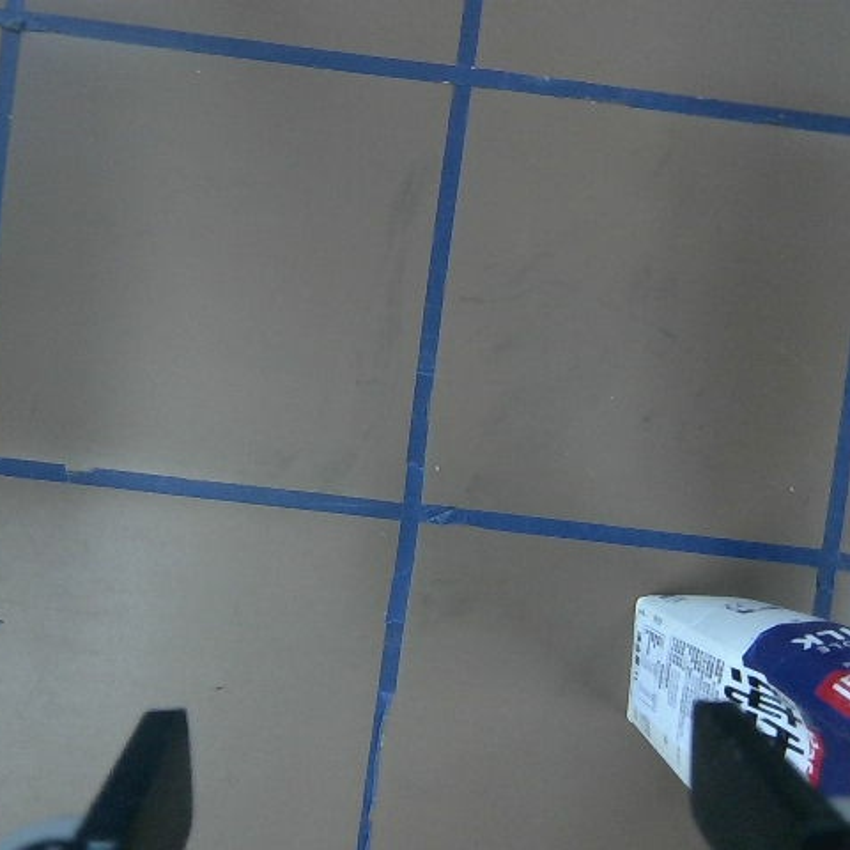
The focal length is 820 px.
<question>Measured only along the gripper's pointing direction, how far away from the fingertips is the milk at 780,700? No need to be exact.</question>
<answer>16cm more.</answer>
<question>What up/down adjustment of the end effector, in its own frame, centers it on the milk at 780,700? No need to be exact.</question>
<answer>It's 7cm down in the gripper's frame.</answer>
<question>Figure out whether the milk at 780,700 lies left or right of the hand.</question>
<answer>It's right for the milk at 780,700.</answer>
